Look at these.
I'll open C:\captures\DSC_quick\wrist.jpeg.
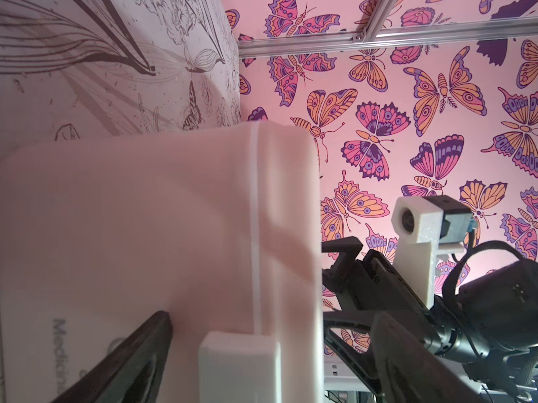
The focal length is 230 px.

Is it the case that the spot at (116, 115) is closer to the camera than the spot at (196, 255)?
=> No.
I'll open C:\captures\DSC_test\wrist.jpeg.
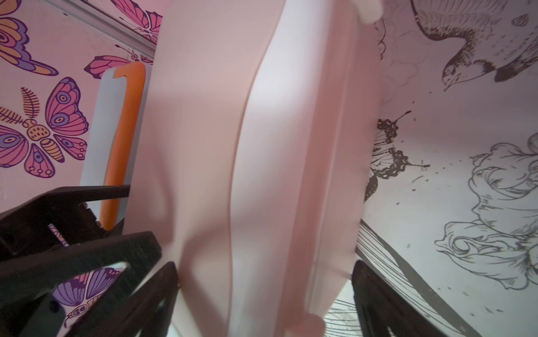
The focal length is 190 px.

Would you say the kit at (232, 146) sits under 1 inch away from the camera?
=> No.
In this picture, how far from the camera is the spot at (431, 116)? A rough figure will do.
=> 7 inches.
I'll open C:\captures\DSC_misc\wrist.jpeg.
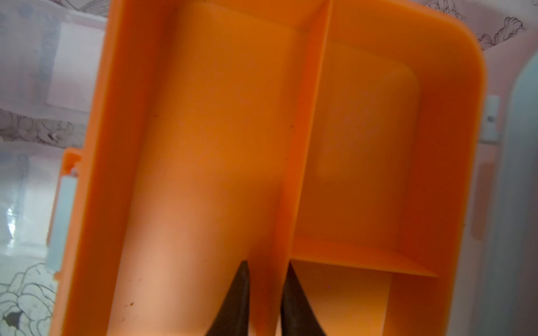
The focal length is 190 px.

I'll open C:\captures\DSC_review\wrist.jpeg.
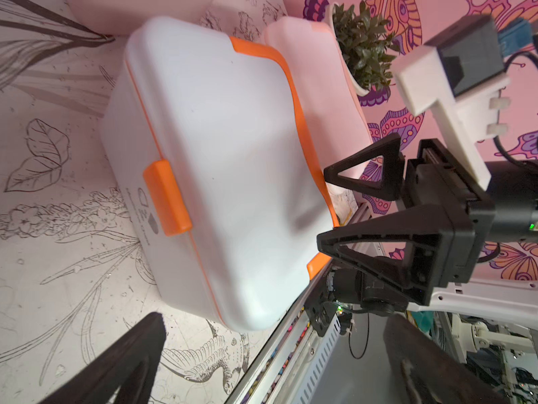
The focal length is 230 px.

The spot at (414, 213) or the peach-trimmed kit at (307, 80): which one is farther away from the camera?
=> The peach-trimmed kit at (307, 80).
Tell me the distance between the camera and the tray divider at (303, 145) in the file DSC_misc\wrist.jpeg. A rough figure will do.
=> 3 inches.
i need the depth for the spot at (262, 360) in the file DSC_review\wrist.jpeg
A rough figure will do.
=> 13 inches.
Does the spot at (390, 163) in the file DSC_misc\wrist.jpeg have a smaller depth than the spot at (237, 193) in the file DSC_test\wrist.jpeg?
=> No.
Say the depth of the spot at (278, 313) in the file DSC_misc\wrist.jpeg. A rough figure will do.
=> 3 inches.
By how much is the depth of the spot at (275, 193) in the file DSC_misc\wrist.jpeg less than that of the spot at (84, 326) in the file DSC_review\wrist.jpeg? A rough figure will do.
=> 4 inches.
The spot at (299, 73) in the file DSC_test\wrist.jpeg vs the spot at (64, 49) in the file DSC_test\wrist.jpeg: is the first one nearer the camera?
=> Yes.
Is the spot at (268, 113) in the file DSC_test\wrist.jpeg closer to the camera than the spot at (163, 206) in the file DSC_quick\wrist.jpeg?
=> Yes.
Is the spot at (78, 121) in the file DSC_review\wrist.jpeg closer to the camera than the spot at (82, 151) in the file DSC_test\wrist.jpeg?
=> Yes.
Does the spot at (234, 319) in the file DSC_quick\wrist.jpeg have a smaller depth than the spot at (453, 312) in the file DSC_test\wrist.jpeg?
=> Yes.
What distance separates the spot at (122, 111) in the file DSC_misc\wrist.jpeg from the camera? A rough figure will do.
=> 3 inches.
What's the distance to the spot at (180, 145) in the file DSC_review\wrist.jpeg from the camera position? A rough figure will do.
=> 5 inches.
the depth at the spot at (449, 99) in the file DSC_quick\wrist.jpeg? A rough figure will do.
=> 27 inches.
